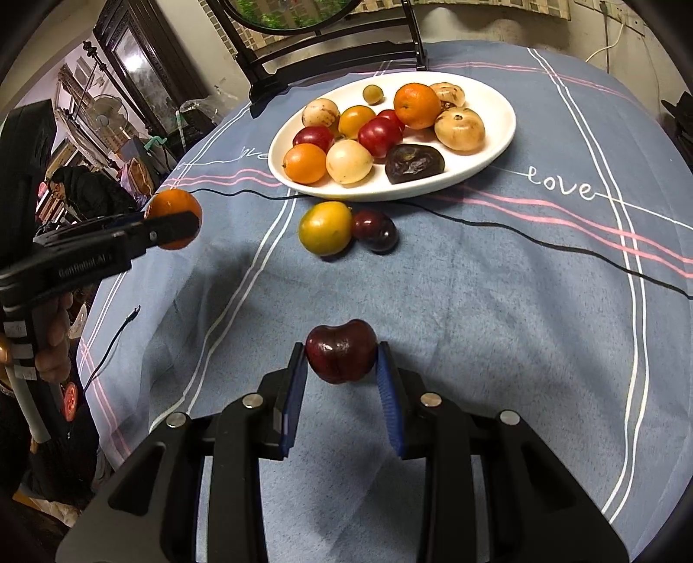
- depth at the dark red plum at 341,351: 106 mm
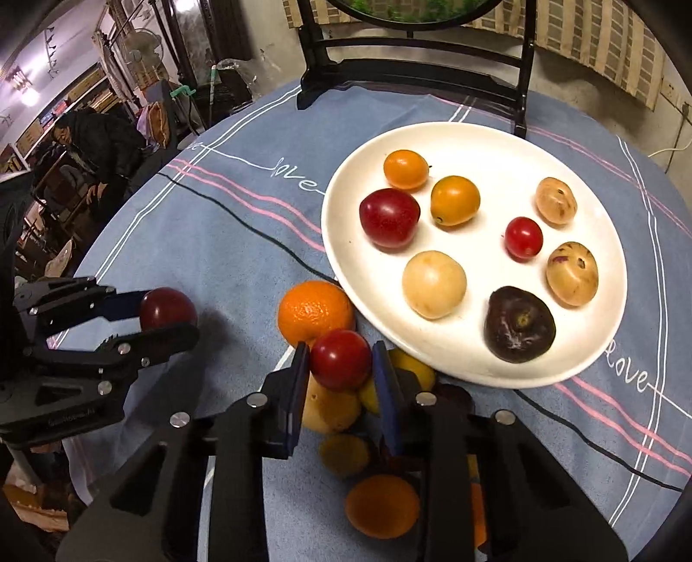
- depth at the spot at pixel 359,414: 135 mm
